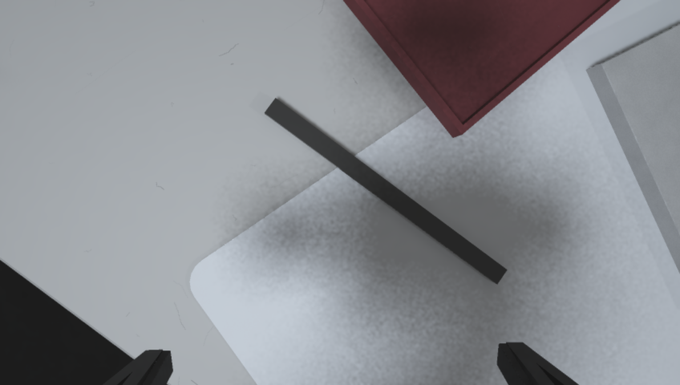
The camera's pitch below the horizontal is 84 deg.
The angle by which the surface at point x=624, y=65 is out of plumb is 90 deg.
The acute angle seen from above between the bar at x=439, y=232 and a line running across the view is 36 deg.
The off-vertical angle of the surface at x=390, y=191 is 90 deg.
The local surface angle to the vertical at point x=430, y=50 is 90 deg.
